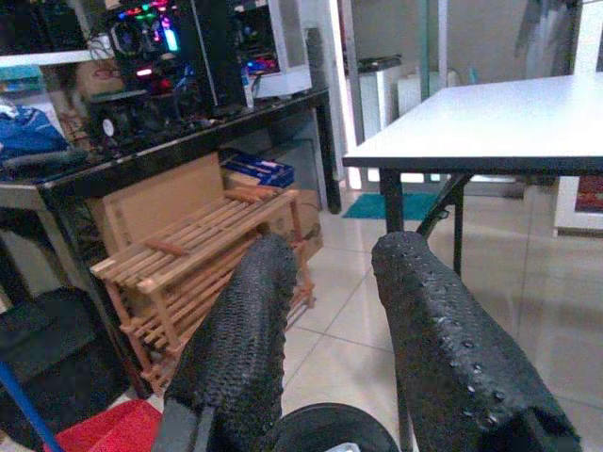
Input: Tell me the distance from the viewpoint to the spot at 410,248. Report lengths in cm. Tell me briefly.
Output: About 8.6 centimeters.
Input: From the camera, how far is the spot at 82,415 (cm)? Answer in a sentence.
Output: I'd estimate 96.6 centimeters.
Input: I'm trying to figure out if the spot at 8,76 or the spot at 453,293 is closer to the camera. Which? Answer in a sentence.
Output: The nearer one is the spot at 453,293.
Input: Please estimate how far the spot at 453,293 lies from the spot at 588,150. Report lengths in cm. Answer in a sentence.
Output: The distance is about 53.4 centimeters.
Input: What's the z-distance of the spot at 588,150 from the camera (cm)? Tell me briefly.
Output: 47.3 centimeters.
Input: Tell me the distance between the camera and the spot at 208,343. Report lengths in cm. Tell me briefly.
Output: Around 6.3 centimeters.
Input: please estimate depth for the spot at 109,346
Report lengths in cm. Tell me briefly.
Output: About 101.4 centimeters from the camera.
